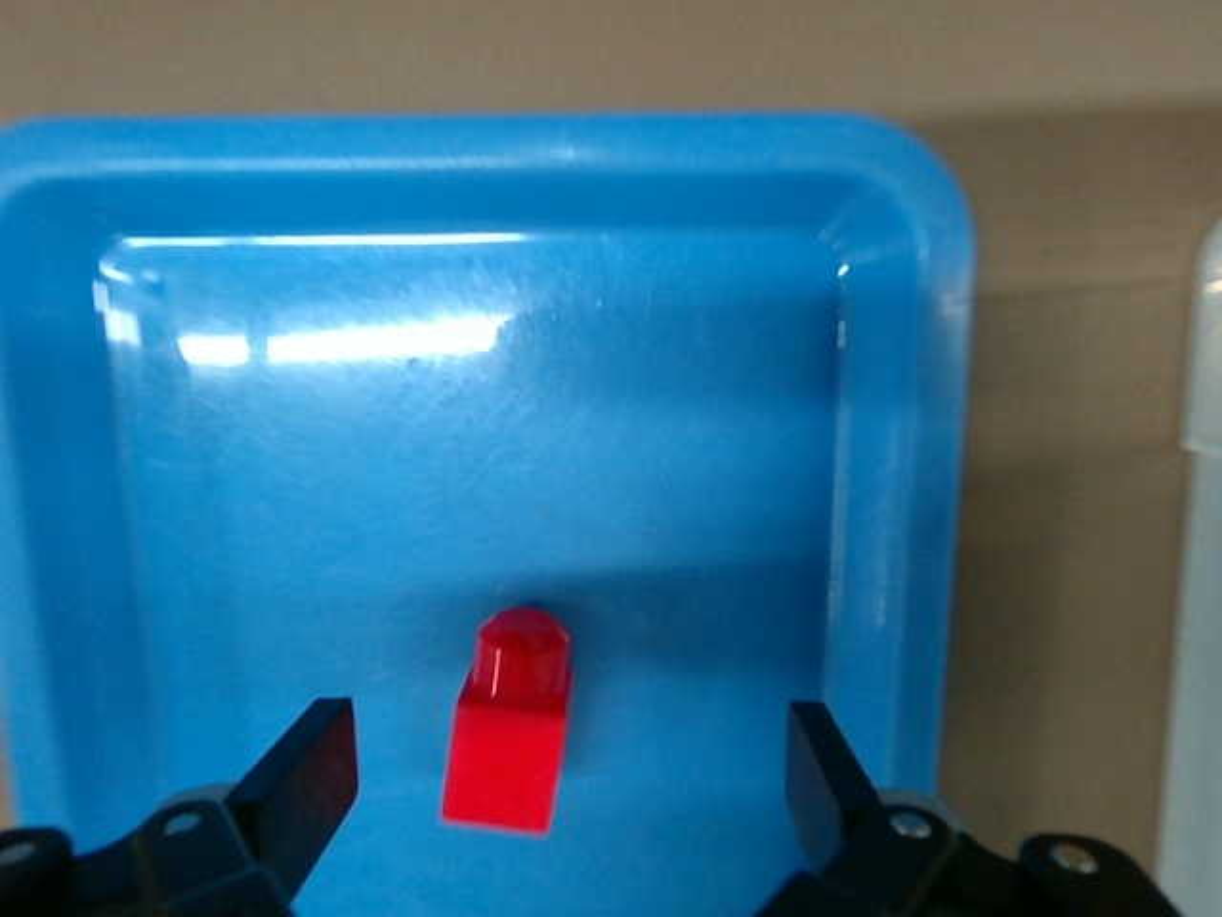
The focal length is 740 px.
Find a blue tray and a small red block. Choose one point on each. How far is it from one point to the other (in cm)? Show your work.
Blue tray: at (358, 386), depth: about 21.4 cm
Small red block: at (510, 715), depth: about 19.9 cm
Offset in the image plane: about 10.1 cm
Depth offset = 21.4 - 19.9 = 1.5 cm
Total distance = sqrt(offset in the image plane^2 + depth offset^2) = sqrt(10.1^2 + 1.5^2) = 10.2 cm
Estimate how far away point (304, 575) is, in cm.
22.4
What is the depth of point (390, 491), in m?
0.220
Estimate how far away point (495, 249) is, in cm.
20.8
